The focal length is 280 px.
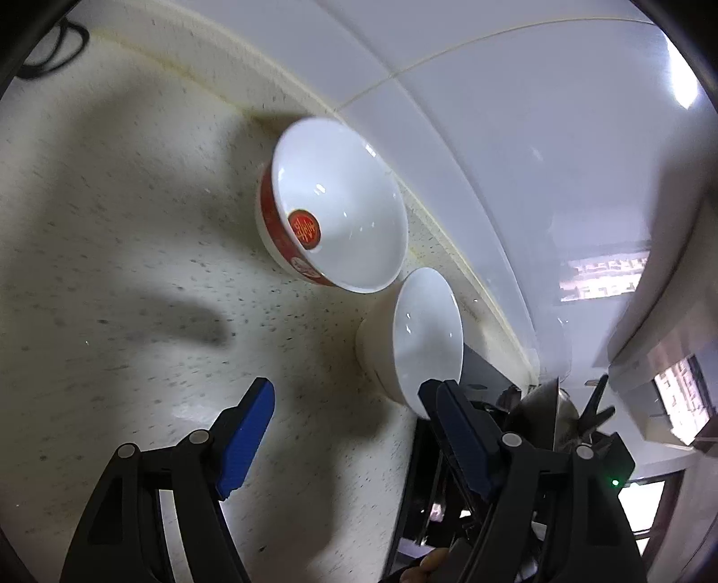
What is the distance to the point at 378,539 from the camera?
0.229 m

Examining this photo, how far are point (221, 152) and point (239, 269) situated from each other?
8.2 cm

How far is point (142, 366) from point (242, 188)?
0.125 m

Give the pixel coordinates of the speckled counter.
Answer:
(112, 250)

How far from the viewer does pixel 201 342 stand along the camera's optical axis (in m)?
0.134

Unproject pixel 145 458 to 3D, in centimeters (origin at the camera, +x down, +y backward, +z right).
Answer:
(4.5, -5.5, -6.3)

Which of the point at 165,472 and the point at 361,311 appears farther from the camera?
the point at 361,311

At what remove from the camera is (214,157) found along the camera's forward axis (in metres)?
0.142

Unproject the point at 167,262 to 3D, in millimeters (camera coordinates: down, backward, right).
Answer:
(-24, -122, -102)

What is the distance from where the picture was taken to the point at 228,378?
144mm

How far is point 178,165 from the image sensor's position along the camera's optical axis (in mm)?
124

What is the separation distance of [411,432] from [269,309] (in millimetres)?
220

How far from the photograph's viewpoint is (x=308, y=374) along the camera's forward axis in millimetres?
190

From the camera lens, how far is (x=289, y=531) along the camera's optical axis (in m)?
0.153

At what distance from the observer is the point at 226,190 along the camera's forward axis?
0.150 meters

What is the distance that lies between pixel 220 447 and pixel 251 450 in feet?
0.052

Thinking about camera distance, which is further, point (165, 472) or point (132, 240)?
point (132, 240)

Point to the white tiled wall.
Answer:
[515,134]

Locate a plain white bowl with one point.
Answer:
(419, 340)

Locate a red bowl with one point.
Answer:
[334,206]

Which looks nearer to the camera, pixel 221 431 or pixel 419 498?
pixel 221 431
